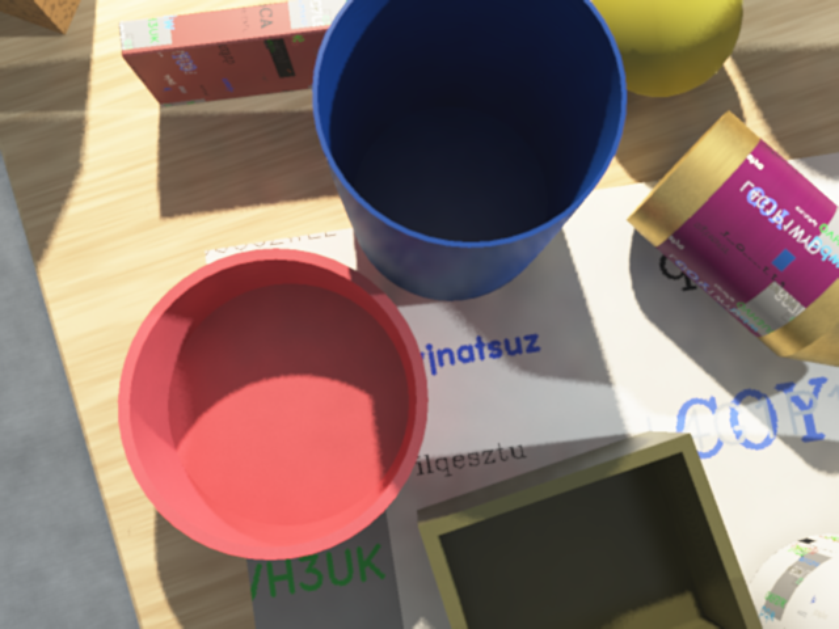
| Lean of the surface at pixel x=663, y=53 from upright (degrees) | 40 |
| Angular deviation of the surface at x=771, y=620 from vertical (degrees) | 0 |
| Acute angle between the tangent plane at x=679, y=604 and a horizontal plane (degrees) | 0 |
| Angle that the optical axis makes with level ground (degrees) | 83 |
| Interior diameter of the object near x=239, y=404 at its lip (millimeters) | 97 |
